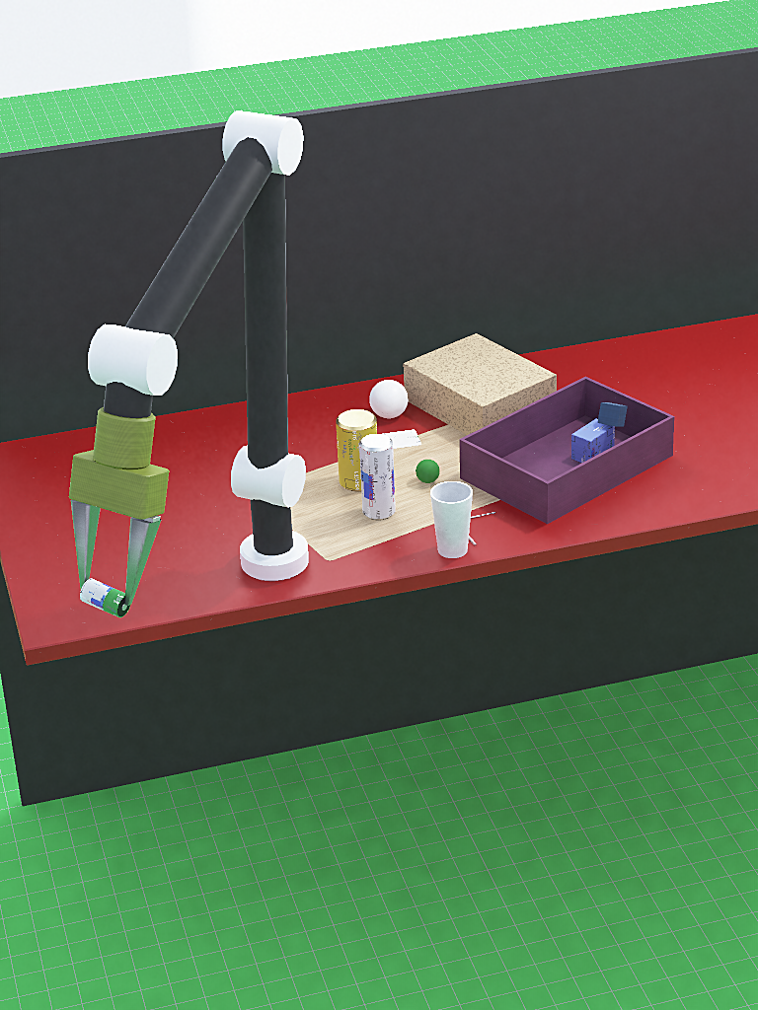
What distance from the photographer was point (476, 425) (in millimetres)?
3569

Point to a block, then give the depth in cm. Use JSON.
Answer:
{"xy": [612, 414], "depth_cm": 348.8}

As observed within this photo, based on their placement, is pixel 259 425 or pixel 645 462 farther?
pixel 645 462

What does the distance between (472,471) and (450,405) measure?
0.653ft

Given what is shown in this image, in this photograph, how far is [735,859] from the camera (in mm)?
4005

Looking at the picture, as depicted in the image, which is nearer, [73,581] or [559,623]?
[73,581]

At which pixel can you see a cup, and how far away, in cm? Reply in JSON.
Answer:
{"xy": [452, 517], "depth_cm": 323.2}

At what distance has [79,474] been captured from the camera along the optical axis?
2.759 meters

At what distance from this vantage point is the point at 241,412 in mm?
3700

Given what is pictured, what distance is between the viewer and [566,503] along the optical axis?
3366mm

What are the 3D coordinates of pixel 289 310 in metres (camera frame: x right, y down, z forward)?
(-0.162, -0.353, 3.824)

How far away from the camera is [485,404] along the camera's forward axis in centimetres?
354.0

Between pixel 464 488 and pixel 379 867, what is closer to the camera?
pixel 464 488

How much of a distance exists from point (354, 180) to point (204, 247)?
3.164 ft

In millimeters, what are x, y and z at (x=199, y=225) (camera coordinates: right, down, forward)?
(-240, -375, 2832)

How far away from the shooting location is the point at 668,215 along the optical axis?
394.7cm

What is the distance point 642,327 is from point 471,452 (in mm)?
763

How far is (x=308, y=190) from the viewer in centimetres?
371.5

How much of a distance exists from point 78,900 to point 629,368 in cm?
143.0
